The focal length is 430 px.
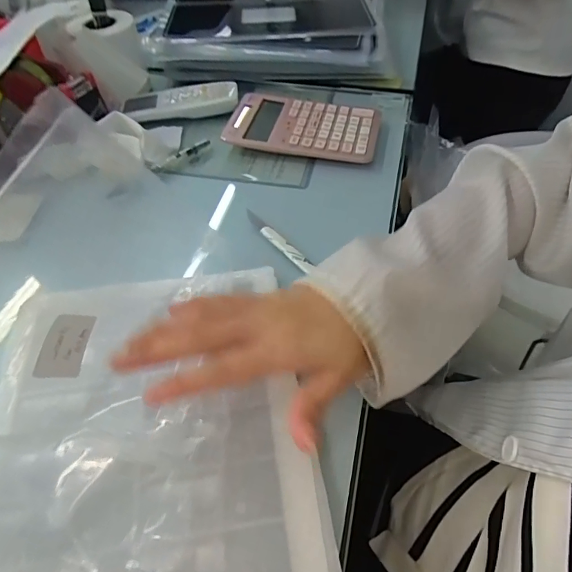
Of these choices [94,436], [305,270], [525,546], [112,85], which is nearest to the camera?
[525,546]

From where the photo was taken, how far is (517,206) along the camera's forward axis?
1.028ft

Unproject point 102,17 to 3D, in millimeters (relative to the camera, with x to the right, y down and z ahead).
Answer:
(-235, -344, 546)

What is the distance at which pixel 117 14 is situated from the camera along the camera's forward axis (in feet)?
1.811

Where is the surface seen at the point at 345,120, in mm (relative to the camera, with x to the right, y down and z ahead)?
(71, -198, 510)

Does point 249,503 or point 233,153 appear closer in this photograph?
point 249,503

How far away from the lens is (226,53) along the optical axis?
570 millimetres

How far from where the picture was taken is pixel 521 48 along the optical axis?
2.845 ft

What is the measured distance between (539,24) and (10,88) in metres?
0.935

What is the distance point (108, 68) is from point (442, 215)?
0.440 metres

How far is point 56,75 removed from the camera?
0.481 metres

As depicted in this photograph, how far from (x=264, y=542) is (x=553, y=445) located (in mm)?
173

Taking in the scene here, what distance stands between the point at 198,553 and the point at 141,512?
43mm

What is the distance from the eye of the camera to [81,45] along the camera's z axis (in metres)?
0.490

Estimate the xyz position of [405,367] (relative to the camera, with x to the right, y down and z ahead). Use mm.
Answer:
(83, 57, 295)

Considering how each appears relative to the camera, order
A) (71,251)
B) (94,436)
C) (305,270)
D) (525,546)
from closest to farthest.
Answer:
(525,546), (94,436), (305,270), (71,251)

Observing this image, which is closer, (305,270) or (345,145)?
(305,270)

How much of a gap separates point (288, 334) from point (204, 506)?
0.117 meters

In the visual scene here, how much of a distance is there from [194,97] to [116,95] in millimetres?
98

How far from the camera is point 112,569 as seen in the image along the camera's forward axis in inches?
9.43

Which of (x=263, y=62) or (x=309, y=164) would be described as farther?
(x=263, y=62)

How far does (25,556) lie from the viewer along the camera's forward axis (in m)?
0.241

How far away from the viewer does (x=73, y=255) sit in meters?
0.462
